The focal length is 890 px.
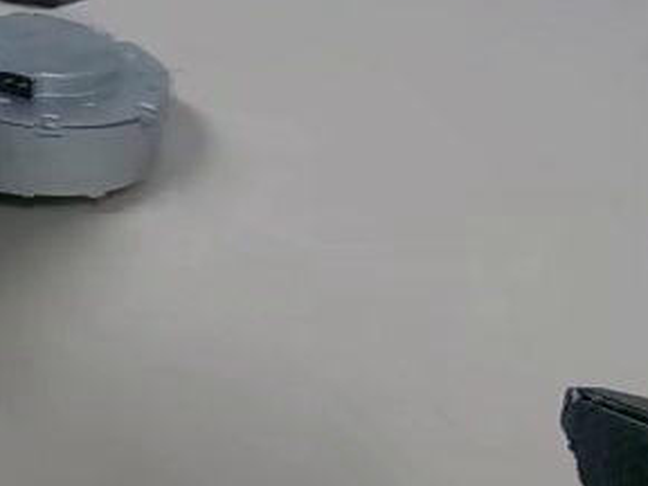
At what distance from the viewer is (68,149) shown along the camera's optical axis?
0.899ft

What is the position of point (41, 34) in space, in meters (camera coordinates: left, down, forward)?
(0.097, -0.072, 0.302)

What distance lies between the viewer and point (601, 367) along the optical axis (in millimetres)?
243

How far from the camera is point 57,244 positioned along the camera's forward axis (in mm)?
278

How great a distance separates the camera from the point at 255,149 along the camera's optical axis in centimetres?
33.1

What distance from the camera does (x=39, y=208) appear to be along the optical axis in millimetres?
291

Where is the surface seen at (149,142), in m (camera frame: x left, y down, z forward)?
(0.058, -0.033, 0.296)

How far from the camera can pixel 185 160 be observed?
324mm

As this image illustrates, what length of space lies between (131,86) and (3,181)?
0.178 ft

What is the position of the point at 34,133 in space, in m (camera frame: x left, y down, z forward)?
(0.088, -0.034, 0.267)

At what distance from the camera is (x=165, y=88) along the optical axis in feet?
0.995

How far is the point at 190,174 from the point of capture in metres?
0.317

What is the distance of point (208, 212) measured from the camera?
29.9 centimetres
